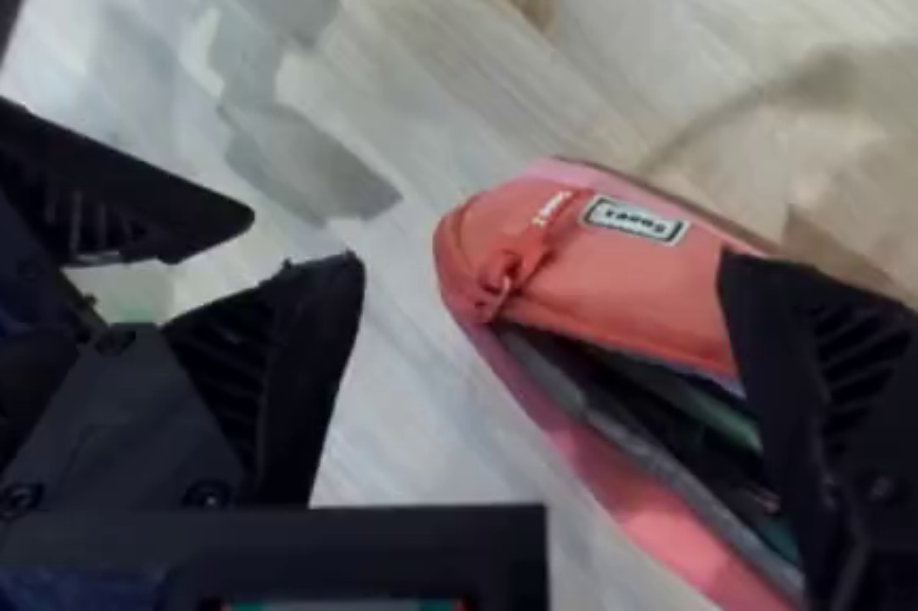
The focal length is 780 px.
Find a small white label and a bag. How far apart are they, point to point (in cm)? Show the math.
Small white label: pixel (607, 215), depth ≈ 27.1 cm
Bag: pixel (575, 253), depth ≈ 24.9 cm
Offset across the image ≈ 1.7 cm
Depth offset = 27.1 - 24.9 = 2.2 cm
Distance = √(offset across the image² + depth offset²) = √(1.7² + 2.2²) = 2.8 cm
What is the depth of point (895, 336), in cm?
14.4
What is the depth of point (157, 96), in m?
0.400
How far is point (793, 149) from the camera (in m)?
0.290
